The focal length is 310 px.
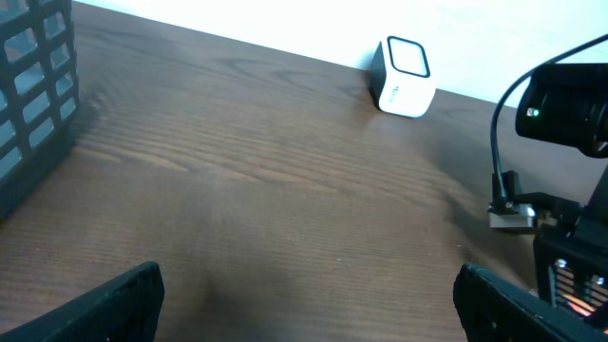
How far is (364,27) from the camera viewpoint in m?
0.560

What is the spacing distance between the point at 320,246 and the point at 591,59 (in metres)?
0.704

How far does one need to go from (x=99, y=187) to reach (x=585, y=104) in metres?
0.407

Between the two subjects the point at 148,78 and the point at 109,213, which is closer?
the point at 109,213

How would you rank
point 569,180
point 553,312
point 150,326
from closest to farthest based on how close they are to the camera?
point 553,312 → point 150,326 → point 569,180

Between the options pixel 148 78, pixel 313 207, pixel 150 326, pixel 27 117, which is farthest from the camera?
pixel 148 78

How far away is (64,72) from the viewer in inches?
9.18

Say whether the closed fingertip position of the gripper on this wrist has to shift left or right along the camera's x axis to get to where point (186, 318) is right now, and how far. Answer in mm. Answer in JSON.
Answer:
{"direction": "left", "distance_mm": 81}

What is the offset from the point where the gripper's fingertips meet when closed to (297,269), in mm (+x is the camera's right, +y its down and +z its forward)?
(-6, 49, 166)

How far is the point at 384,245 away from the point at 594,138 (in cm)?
19.1

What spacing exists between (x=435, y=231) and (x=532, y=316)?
0.292 metres

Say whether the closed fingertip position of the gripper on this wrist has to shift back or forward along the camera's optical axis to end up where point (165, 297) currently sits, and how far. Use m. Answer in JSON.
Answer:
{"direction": "forward", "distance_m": 0.121}

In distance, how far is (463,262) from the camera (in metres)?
0.316

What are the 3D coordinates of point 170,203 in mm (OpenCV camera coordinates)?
(-121, 28, 274)

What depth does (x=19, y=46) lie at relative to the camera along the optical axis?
184 mm

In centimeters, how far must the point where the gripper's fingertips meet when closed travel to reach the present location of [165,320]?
16.0

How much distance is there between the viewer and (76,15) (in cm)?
47.1

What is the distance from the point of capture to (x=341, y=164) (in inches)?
14.90

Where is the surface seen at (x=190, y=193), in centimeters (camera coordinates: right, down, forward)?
(-10.8, 2.0, 28.8)

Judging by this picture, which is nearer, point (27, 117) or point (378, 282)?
point (27, 117)

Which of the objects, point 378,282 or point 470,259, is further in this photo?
point 470,259

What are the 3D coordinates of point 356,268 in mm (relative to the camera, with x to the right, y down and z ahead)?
(45, 87, 277)

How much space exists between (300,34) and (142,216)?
0.441 meters

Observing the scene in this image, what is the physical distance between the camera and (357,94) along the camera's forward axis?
0.530m

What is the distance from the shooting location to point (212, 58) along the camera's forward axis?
0.487 metres

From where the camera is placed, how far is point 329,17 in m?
0.548

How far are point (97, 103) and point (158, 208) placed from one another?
0.170 meters
